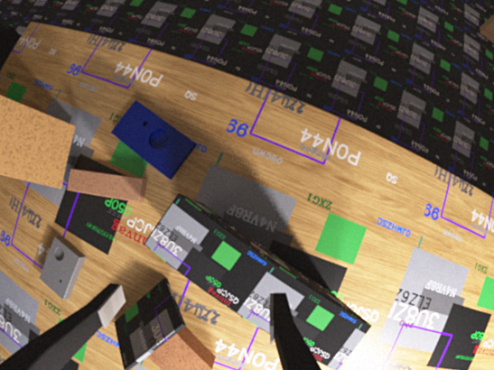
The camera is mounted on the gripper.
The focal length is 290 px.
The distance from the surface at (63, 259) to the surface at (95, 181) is 10.6 centimeters.
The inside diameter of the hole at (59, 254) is 1.7 centimeters.
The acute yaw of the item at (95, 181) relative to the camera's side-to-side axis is 7°.
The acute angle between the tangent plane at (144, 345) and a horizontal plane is 47°.
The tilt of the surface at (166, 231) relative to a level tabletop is 0°.
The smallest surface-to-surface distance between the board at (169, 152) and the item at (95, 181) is 1.7 centimeters.
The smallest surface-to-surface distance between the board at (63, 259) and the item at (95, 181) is 6.1 centimeters.
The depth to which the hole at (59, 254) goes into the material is 0.5 centimeters.
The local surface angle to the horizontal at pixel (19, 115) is 66°.
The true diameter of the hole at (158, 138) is 2.5 centimeters.
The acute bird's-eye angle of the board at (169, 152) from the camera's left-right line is 36°.
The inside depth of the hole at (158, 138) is 0.7 centimeters.
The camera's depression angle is 82°.
